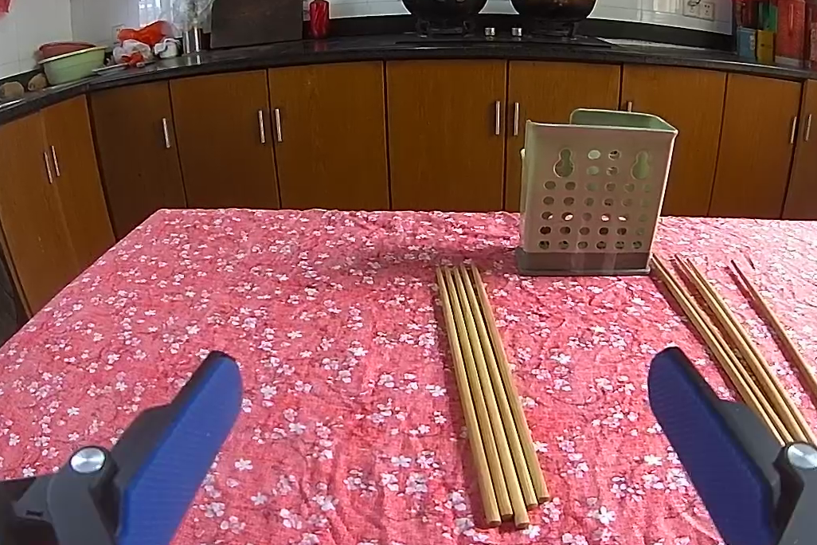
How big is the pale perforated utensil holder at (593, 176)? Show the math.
True size ≈ 15.7 cm
Edges: (591, 272), (601, 109)
Size in the image = √((601 − 591)² + (272 − 109)²) = 163 px
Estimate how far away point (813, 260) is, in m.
0.468
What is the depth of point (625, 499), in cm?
22.3
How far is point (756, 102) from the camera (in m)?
1.518
